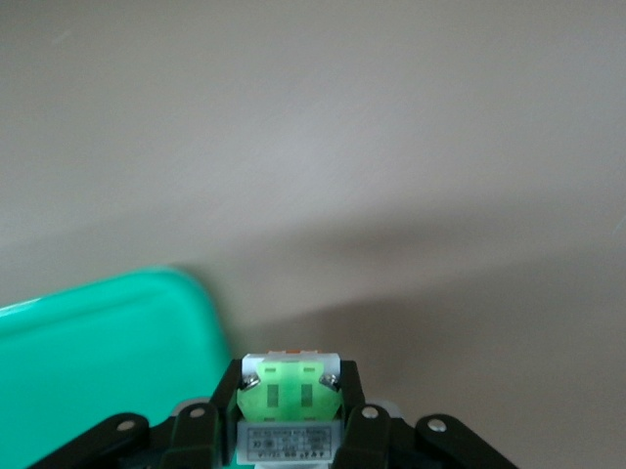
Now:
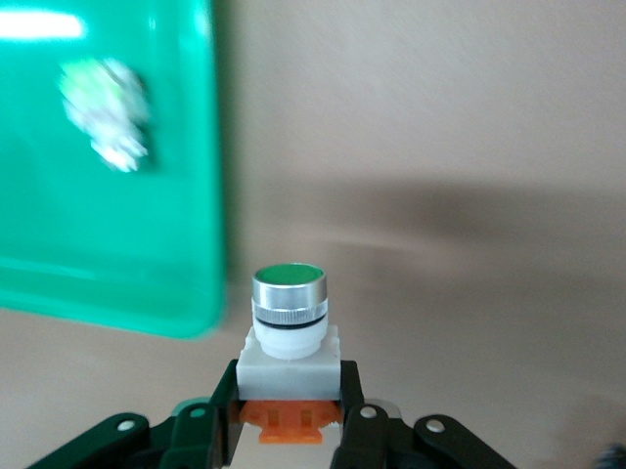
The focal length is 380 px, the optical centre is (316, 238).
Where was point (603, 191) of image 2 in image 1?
[556, 367]
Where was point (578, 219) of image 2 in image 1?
[548, 391]
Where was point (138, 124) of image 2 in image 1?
hidden
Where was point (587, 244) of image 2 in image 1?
[564, 407]
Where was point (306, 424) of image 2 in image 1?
moved
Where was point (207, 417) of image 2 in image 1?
on the gripper
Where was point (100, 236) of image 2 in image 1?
out of view
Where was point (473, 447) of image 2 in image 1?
on the gripper
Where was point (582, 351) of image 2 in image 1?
out of view
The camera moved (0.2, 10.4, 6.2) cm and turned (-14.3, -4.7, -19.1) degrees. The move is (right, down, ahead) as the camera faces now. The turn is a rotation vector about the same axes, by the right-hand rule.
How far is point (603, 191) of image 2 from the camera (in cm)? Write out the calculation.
Match in image 1: (556, 367)
Lens distortion: small
Corrected for the turn = (556, 367) rotated by (14.3, 4.7, 19.1) degrees = (541, 346)
Shift in y = 346 - 191 = 155 px
Pixels from centre = 346 - 238 = 108 px
Depth = (focal length * move down - pixels from centre * move ahead) / shift = (380 * 10.4 - 108 * 6.2) / 155 = (3952 - 669.6) / 155 = 3282.4 / 155 = 21.2 cm
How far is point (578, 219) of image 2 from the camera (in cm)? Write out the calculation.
Match in image 1: (548, 391)
Lens distortion: small
Corrected for the turn = (548, 391) rotated by (14.3, 4.7, 19.1) degrees = (523, 363)
Shift in y = 363 - 219 = 144 px
Pixels from centre = 363 - 238 = 125 px
Depth = (focal length * move down - pixels from centre * move ahead) / shift = (380 * 10.4 - 125 * 6.2) / 144 = (3952 - 775) / 144 = 3177 / 144 = 22.1 cm
